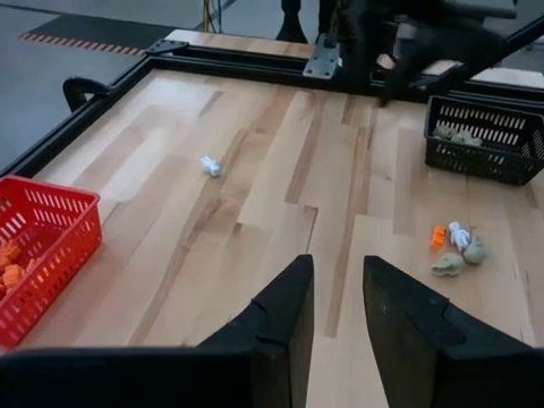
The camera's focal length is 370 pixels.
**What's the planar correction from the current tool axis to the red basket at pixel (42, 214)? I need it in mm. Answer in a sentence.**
To center the red basket at pixel (42, 214) on the tool axis, the gripper moves 293 mm left and 85 mm down.

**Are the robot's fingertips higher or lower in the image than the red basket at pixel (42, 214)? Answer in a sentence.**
In the image, the robot's fingertips appear lower than the red basket at pixel (42, 214).

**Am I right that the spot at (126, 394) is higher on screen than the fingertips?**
No.

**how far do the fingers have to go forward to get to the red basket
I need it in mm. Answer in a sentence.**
In the pointing direction, the distance still to close between the jaws and the red basket is 265 mm.

